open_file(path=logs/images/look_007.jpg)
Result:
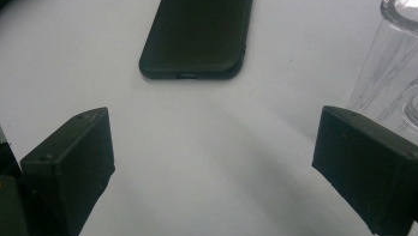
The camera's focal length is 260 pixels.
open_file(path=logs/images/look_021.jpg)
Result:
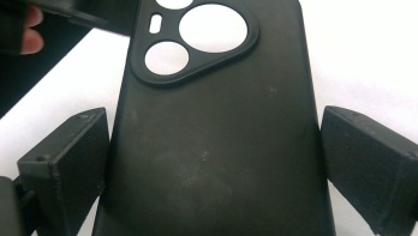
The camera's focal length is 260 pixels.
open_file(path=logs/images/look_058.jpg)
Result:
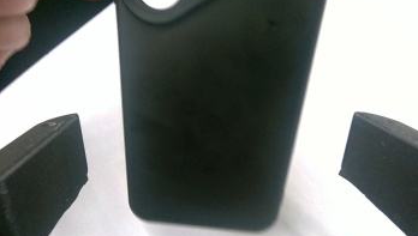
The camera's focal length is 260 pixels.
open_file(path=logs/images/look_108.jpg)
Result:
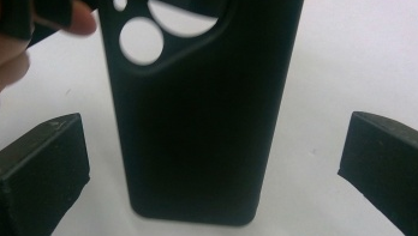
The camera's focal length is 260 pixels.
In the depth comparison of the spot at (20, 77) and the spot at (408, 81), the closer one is the spot at (20, 77).
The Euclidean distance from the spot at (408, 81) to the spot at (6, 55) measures 29.4 centimeters.
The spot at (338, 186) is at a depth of 18.9 centimeters.
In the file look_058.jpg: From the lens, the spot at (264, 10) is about 9.4 centimeters away.
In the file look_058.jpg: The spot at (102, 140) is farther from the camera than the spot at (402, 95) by 6.5 centimeters.
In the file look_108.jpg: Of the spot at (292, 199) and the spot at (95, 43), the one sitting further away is the spot at (95, 43).
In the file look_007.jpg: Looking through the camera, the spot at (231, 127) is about 16.2 centimeters away.
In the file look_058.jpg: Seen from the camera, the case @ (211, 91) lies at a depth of 10.4 centimeters.
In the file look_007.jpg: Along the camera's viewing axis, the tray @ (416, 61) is 15.1 centimeters out.
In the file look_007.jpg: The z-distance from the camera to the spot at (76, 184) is 7.1 centimeters.
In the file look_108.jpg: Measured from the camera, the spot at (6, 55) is 11.7 centimeters away.
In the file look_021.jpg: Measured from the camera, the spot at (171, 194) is 7.4 centimeters away.
